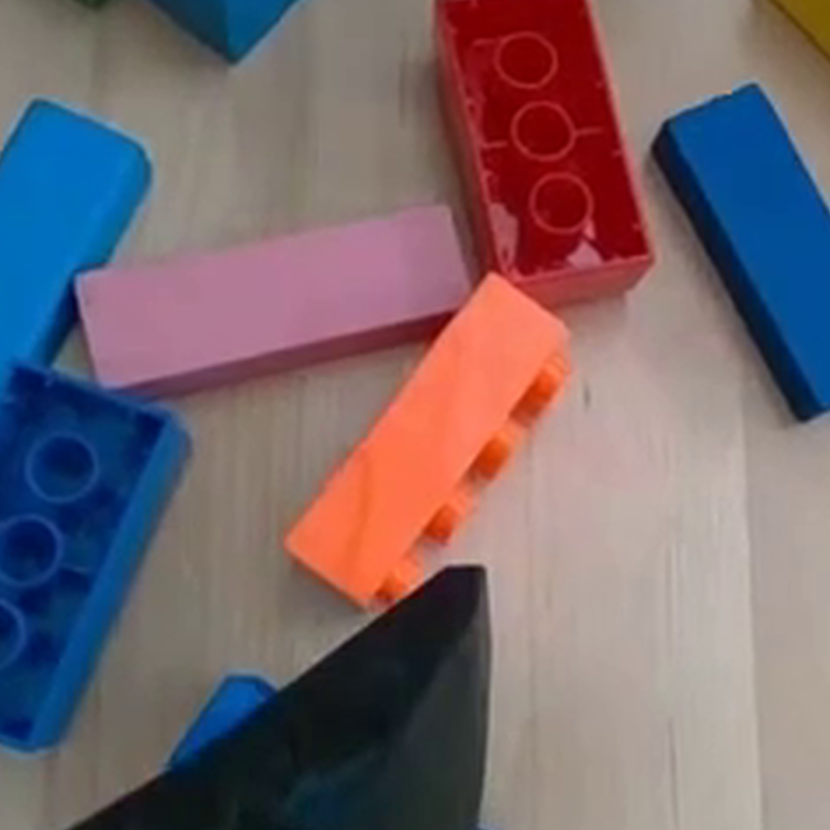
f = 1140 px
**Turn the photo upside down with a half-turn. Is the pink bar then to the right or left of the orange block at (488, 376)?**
right

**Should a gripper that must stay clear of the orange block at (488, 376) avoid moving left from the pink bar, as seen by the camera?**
no

